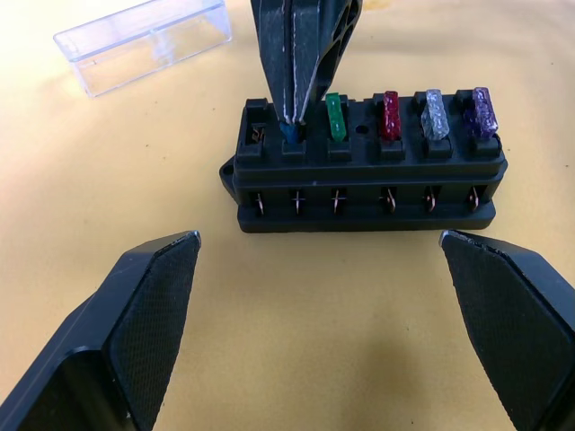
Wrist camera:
Tell me how far into the scene the blue fuse at pixel (288, 131) sits, measured from the camera. Use cm.
=> 12.0 centimetres
Tell me how far into the scene the surface at (245, 403) sits, measured from the camera. Use cm.
=> 10.2 centimetres
Tell me how far into the scene the surface at (444, 227) sits, measured from the camera. Use cm.
=> 13.2 centimetres
Tell me how far into the scene the surface at (364, 294) sits, measured from the camera. Use cm.
=> 12.0 centimetres
Tell me how far into the scene the surface at (402, 176) sits, measured from the camera. Use cm.
=> 12.1 centimetres
